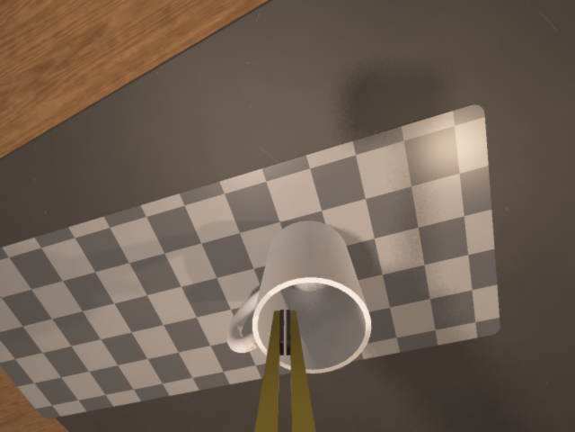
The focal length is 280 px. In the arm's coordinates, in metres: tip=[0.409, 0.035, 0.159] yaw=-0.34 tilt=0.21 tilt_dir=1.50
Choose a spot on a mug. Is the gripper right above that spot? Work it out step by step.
Mug: at (314, 303)
Spot straight below the gripper: (291, 239)
Offset right in the picture ≈ 0.020 m
Offset up in the picture ≈ -0.049 m
Picture right, in the arm's axes = (cos(yaw), sin(yaw)) = (cos(-0.34), sin(-0.34)) = (0.943, -0.333)
Picture up, in the arm's axes = (-sin(yaw), cos(yaw)) = (0.333, 0.943)
Move = offset right · picture right + offset up · picture up = 0.020 · (0.943, -0.333) + (-0.049) · (0.333, 0.943) = (0.003, -0.053) m
Target = tip + move = (0.409, 0.035) + (0.003, -0.053) = (0.412, -0.018) m
Length of the move = √(0.003² + (-0.053)²) = 0.053 m
Lined up (within 0.02 m)? 0.053 ≥ 0.02, so no
